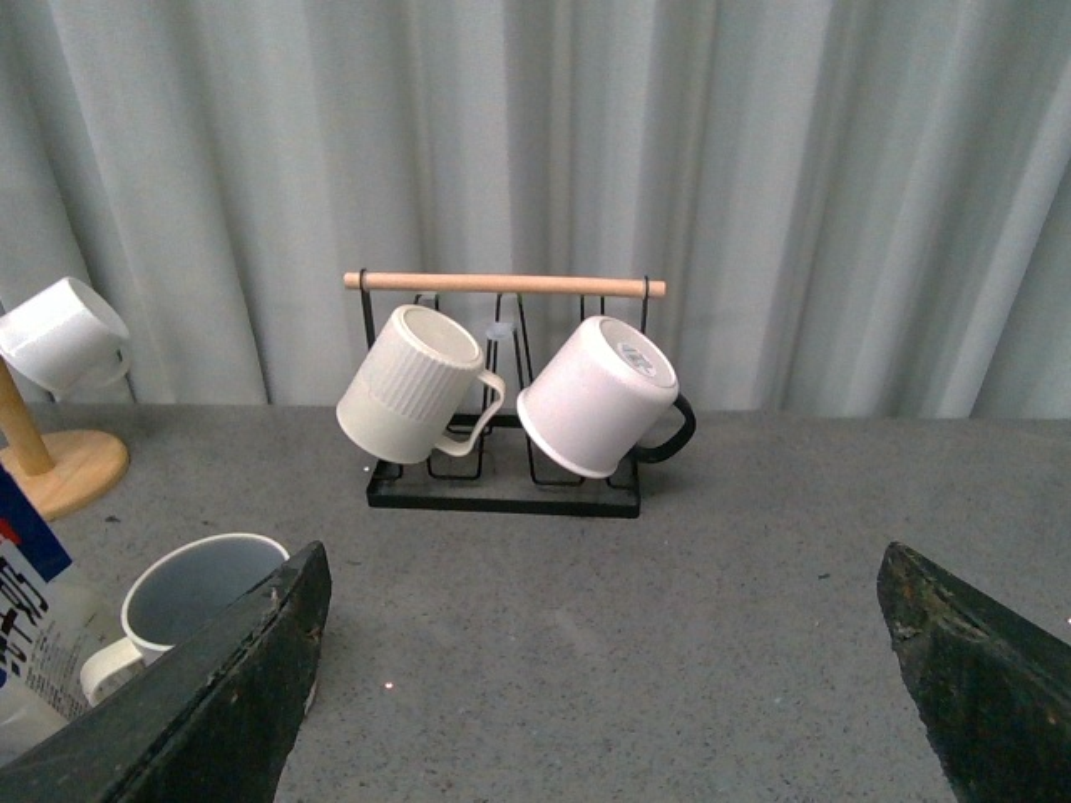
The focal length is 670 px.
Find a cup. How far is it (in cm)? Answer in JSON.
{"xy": [419, 372], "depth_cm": 46.3}
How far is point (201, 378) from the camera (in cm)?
68.2
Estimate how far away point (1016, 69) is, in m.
0.548
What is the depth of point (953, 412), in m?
0.696
